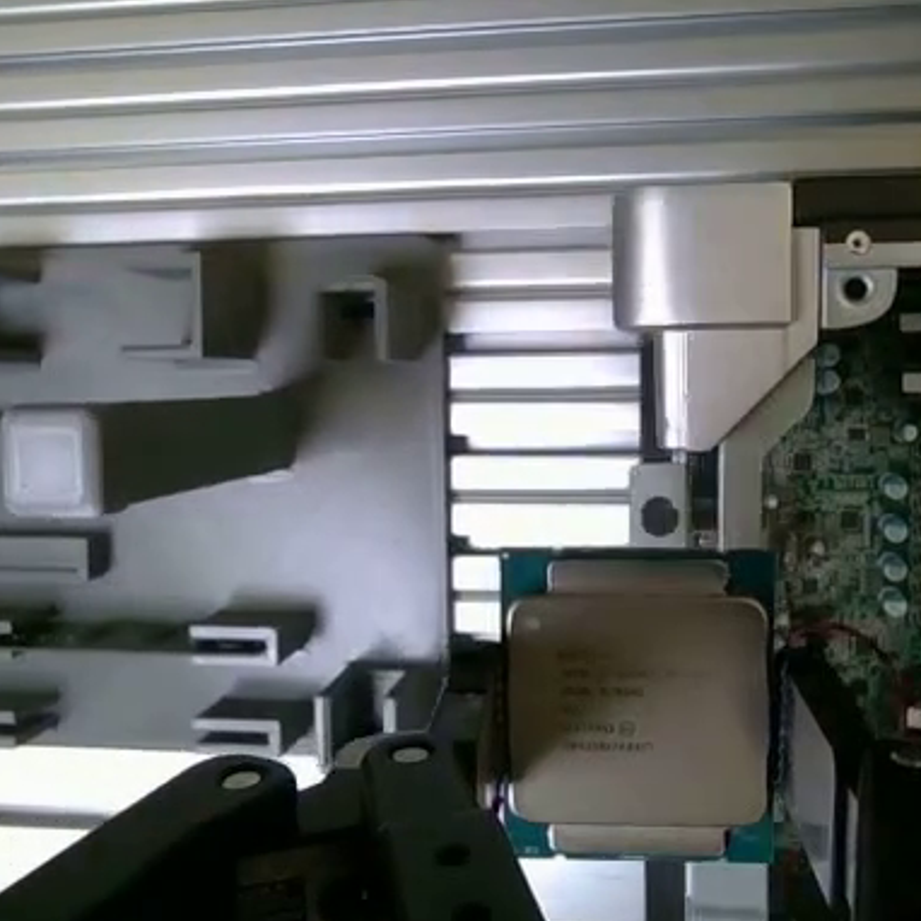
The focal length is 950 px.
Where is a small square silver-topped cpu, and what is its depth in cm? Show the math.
Pixel: (640, 693)
Endpoints: (637, 596), (637, 823)
Size in the image = 823 - 596 = 227 px
Actual size ≈ 3.5 cm
Depth = focal length · actual size / size in the image = 950 · 3.5 / 227 = 14.6 cm
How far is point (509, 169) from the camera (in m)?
0.369
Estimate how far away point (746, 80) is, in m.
0.361
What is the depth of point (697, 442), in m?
0.201
